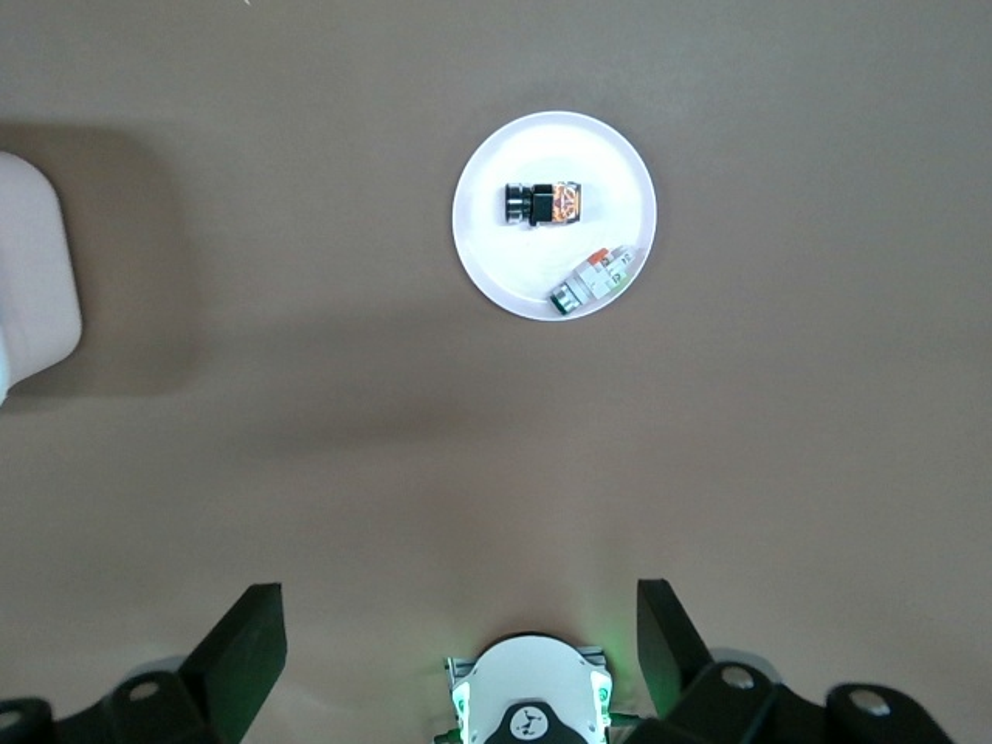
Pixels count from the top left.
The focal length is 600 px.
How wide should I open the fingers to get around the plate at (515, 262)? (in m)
0.185 m
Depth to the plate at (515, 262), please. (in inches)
22.3 in
